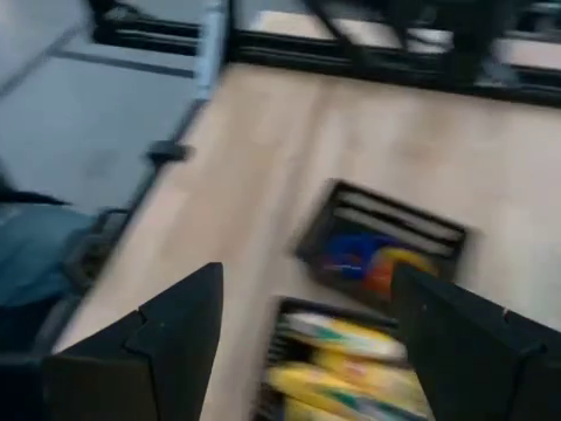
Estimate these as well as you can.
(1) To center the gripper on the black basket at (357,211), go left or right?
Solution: right
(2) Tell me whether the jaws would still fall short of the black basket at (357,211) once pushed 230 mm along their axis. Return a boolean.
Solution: true
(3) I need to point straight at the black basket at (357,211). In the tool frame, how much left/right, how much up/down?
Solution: right by 87 mm, then down by 93 mm
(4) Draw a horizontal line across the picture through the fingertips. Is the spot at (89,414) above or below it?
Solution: below
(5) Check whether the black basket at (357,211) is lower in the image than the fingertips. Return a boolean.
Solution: false
